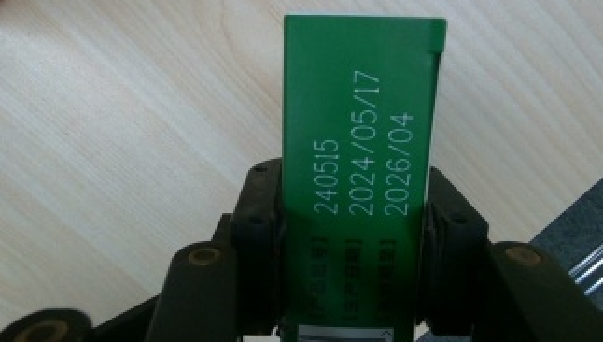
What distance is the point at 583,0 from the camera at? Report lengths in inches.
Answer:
The z-distance from the camera to the point at 583,0 is 8.0 inches.
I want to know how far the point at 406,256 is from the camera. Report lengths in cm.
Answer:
In camera coordinates, the point at 406,256 has a depth of 8.0 centimetres.
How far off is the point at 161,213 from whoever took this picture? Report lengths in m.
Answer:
The camera is separated from the point at 161,213 by 0.224 metres.
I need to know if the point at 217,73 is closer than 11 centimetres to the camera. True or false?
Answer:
False
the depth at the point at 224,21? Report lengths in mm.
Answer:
Looking through the camera, the point at 224,21 is about 202 millimetres away.
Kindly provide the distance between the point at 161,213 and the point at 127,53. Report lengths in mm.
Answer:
Taking depth into account, the point at 161,213 and the point at 127,53 are 86 millimetres apart.
